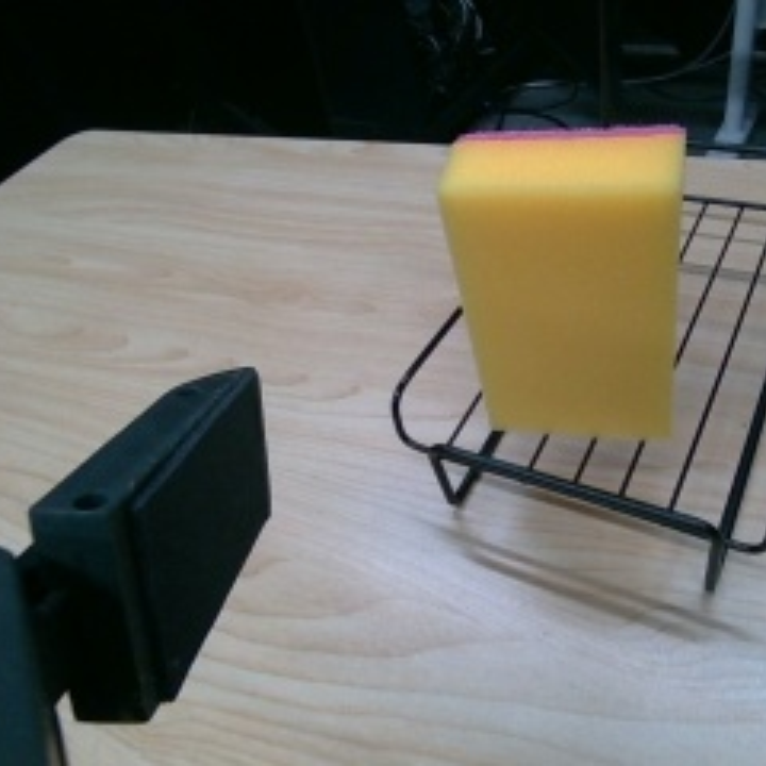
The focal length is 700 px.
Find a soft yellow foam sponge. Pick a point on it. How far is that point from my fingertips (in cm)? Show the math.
Where the fingertips would meet: at (532, 423), depth ≈ 11.2 cm
Soft yellow foam sponge: at (560, 199), depth ≈ 19.2 cm
Ahead = object depth − fingertip depth = 19.2 − 11.2 = 8.0 cm
Right of the fingertips ≈ 1.4 cm
Down from the fingertips ≈ -5.7 cm
Straight-line distance = √(ahead² + right² + down²) = √(8.0² + 1.4² + (-5.7)²) = 9.9 cm
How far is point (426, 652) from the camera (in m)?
0.254
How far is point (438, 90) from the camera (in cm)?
166.1
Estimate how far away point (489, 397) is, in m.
0.257
